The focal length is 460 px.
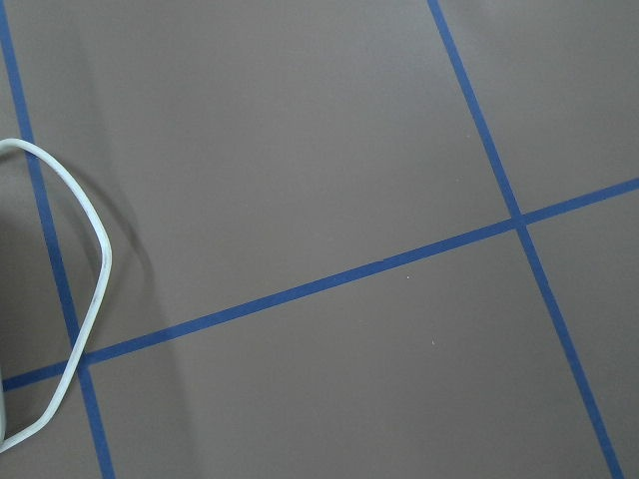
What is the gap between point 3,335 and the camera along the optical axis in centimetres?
38.7

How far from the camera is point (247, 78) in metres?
0.433

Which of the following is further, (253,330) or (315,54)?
(315,54)

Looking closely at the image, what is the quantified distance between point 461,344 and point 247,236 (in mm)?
211

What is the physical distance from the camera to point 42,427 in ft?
1.217

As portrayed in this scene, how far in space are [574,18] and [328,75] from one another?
25.4cm

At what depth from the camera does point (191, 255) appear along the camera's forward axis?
406 millimetres

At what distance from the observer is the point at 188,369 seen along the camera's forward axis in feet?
1.283

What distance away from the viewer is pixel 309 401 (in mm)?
392

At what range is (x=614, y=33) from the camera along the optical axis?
0.458m

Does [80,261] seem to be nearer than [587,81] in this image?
Yes

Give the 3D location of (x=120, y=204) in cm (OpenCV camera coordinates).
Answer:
(-17.6, -3.3, 40.9)

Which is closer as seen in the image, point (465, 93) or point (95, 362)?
point (95, 362)

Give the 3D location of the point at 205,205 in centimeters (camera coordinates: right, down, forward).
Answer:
(-10.2, -3.2, 41.3)

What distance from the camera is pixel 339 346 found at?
0.400 m

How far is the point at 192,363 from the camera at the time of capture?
0.392 metres

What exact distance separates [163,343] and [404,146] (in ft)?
0.910

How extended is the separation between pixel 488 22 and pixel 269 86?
0.225 meters

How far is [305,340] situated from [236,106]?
22.2 centimetres

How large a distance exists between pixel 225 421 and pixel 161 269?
0.140 m

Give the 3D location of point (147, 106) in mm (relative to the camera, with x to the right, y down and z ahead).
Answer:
(-158, -124, 424)
